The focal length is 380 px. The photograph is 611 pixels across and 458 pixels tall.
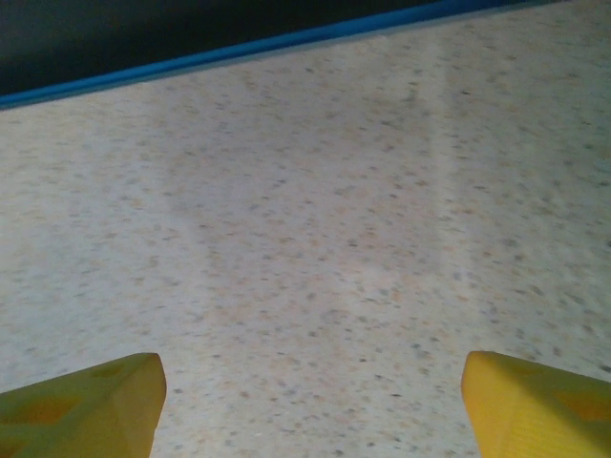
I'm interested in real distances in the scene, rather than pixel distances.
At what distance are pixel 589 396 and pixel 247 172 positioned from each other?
17.0cm

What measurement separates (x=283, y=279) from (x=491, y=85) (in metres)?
0.135

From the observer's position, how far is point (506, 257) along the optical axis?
16.1 centimetres

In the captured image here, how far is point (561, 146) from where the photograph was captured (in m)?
0.160

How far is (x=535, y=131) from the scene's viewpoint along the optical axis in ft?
0.536

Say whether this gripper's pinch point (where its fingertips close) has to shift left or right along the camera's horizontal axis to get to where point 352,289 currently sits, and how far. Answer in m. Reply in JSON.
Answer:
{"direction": "right", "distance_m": 0.020}

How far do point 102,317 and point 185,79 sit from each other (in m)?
0.150

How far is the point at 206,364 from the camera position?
19.6cm

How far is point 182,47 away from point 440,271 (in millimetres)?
199

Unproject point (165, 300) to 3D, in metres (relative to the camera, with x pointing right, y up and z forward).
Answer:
(-0.079, -0.038, 0.209)

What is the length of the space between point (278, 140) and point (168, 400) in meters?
0.152

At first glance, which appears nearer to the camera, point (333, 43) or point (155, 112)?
point (333, 43)

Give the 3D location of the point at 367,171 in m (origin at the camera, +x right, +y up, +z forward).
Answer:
(0.029, 0.030, 0.184)

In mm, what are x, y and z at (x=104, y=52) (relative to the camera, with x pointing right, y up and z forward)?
(-130, 115, 237)

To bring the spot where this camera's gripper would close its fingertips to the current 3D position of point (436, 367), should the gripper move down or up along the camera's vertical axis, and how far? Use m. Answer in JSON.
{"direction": "down", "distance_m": 0.025}

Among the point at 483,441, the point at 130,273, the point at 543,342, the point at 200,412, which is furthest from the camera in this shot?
the point at 130,273

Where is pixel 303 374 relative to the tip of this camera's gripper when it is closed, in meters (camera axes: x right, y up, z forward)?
(-0.003, -0.034, 0.088)

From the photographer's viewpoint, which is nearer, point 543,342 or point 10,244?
point 543,342

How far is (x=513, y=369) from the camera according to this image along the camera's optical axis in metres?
0.078

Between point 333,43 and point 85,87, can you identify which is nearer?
point 333,43

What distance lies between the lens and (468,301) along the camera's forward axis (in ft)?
0.536

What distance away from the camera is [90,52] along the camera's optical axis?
9.29 inches

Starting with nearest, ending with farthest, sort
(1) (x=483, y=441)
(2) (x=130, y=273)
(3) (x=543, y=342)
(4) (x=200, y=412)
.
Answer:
(1) (x=483, y=441), (3) (x=543, y=342), (4) (x=200, y=412), (2) (x=130, y=273)

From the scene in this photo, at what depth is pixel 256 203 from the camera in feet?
0.653

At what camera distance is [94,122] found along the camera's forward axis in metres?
0.240

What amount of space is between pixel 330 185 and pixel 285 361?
90 mm

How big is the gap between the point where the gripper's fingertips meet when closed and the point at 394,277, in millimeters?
91
